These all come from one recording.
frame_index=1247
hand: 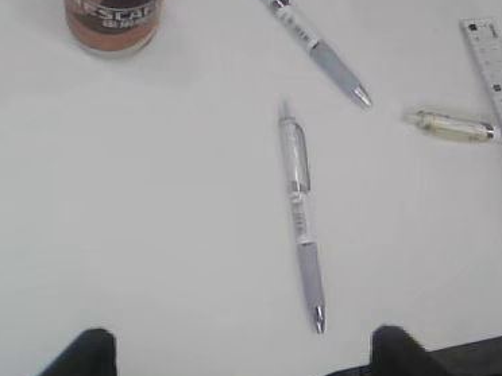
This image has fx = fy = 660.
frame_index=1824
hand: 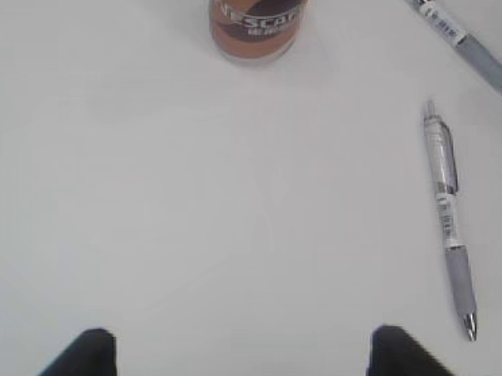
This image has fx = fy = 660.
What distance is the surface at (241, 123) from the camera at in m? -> 0.418
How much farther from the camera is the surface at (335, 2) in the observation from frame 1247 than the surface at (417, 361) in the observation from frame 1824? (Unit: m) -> 0.367
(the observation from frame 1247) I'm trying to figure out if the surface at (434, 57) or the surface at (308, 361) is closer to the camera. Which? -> surface at (308, 361)
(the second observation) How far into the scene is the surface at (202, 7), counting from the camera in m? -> 0.435
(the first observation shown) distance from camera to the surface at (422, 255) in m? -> 0.440
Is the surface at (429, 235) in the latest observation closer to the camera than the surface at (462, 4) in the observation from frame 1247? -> Yes
